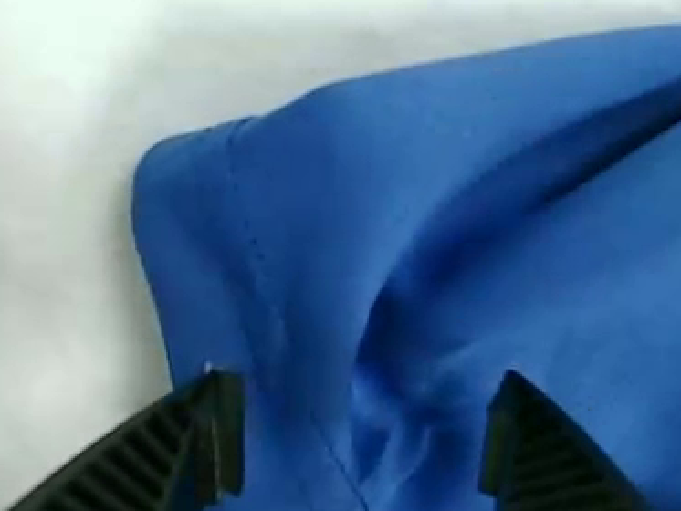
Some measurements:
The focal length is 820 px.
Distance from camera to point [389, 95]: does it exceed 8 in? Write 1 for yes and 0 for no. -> 0
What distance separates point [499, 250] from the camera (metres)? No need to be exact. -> Maybe 0.14 m.
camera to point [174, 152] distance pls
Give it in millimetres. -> Roughly 129 mm.
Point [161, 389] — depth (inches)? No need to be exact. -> Roughly 6 in.
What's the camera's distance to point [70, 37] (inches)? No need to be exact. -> Close to 5 in.
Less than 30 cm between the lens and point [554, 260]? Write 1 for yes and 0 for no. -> 1
